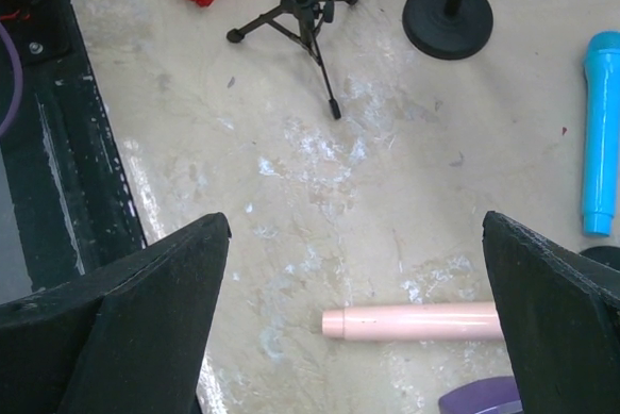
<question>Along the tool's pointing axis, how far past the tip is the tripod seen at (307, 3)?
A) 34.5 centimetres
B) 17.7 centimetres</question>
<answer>A)</answer>
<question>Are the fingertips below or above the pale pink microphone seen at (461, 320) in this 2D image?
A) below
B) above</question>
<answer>B)</answer>
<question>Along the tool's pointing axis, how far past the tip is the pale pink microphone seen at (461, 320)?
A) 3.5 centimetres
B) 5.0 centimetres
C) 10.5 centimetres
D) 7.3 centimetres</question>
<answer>C)</answer>
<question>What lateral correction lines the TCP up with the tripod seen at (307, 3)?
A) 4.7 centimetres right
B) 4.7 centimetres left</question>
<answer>B)</answer>
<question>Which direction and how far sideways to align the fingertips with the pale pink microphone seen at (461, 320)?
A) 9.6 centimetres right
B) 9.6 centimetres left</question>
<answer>A)</answer>
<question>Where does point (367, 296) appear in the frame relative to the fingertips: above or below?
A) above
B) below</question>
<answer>B)</answer>
